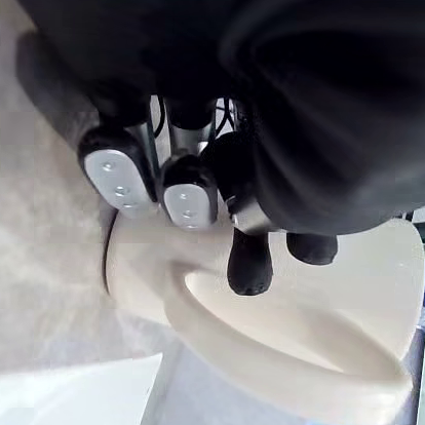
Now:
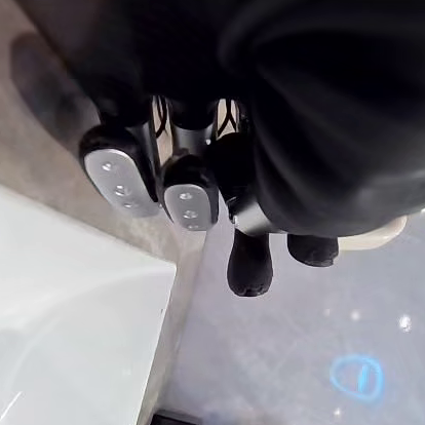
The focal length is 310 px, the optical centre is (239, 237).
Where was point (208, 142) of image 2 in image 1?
on the gripper
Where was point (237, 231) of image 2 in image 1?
on the gripper
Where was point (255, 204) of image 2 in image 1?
on the gripper
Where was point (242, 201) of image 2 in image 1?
on the gripper
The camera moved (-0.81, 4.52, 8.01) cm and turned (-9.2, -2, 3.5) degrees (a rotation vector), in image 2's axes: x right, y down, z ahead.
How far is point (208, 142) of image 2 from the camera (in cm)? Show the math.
Same point in image 1: it moves with the camera, so can't triangulate
Depth by eye ≈ 10.3 cm
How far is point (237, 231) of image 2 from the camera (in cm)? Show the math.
Same point in image 1: it moves with the camera, so can't triangulate
Depth by eye ≈ 11.8 cm
